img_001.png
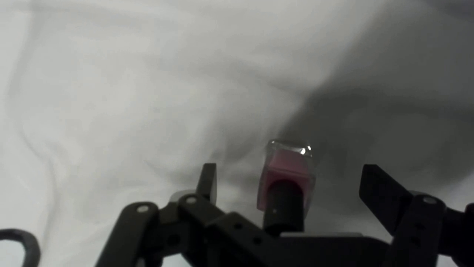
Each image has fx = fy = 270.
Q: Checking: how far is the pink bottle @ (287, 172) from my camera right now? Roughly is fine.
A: Looks like 138 millimetres.
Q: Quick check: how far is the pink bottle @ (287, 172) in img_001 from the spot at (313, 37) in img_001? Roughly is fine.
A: Estimated: 75 millimetres.
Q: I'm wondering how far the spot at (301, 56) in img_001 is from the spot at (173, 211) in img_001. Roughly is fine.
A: That's roughly 107 millimetres.
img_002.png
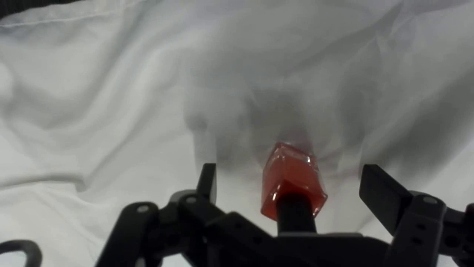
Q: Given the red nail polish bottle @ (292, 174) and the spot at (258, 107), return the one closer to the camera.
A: The red nail polish bottle @ (292, 174) is in front.
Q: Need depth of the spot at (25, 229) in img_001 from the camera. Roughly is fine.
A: 234 millimetres, roughly.
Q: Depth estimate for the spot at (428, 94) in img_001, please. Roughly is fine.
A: Depth: 146 millimetres.
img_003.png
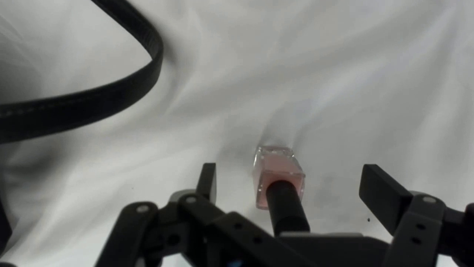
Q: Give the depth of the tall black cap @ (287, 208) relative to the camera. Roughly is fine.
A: I'd say 140 millimetres.
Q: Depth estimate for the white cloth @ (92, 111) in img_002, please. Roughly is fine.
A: 177 millimetres from the camera.
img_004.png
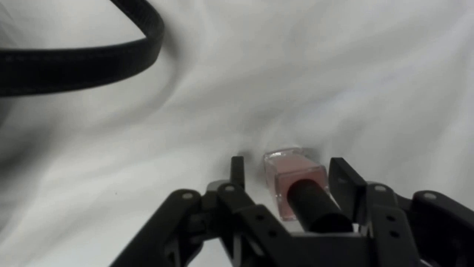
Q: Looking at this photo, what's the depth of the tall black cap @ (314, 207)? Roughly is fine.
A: About 125 millimetres.
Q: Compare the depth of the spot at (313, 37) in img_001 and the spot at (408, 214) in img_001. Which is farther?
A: the spot at (313, 37) in img_001
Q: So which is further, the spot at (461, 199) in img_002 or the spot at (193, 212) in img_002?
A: The spot at (461, 199) in img_002 is further away.
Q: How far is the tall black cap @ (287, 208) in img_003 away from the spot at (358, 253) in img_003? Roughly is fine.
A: Straight line: 54 millimetres.
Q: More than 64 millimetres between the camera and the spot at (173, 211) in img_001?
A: Yep
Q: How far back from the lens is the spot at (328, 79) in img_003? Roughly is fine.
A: 184 millimetres or so.
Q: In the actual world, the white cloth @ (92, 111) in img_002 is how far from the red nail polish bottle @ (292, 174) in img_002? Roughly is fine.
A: It comes to 133 millimetres.
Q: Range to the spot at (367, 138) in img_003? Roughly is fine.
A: I'd say 197 millimetres.
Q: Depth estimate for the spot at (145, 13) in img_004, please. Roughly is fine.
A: 159 millimetres from the camera.
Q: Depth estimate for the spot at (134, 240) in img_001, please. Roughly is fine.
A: I'd say 90 millimetres.
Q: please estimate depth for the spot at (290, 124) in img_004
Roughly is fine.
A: Roughly 175 millimetres.
